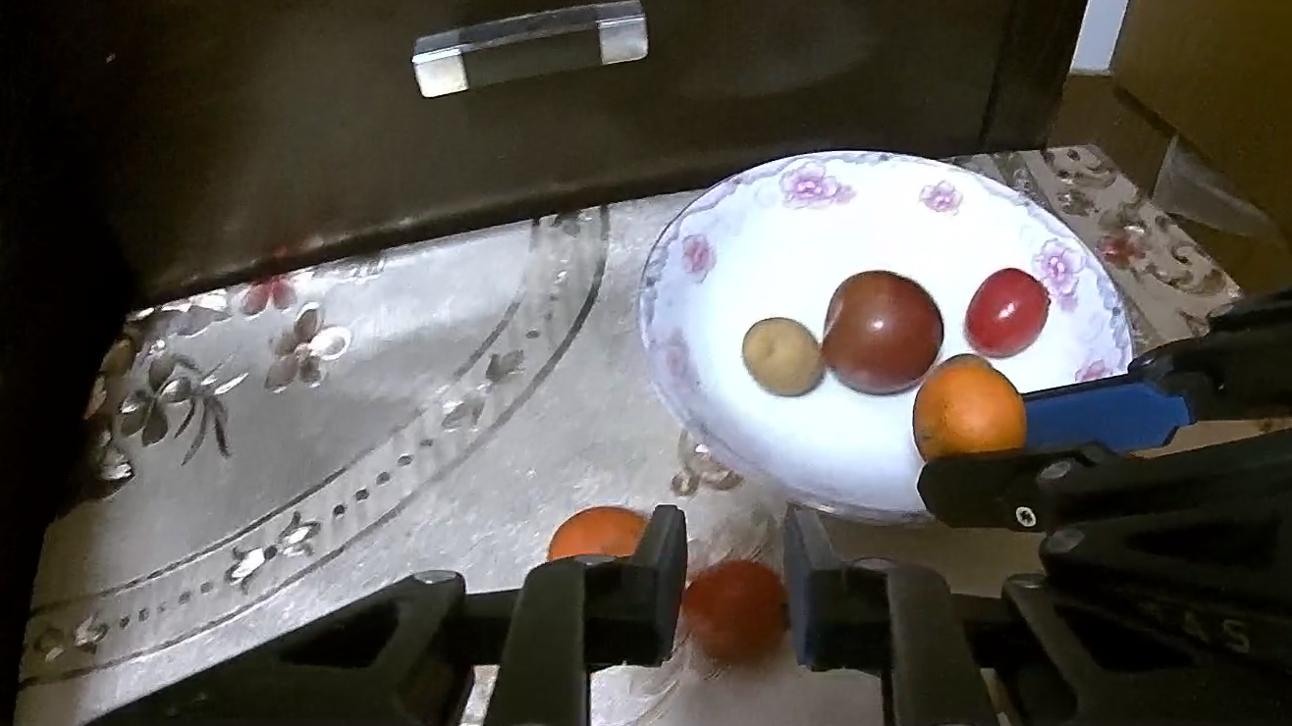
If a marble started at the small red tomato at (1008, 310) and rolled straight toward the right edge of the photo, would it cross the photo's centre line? No
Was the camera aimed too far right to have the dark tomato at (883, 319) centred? No
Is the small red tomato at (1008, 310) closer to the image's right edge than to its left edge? Yes
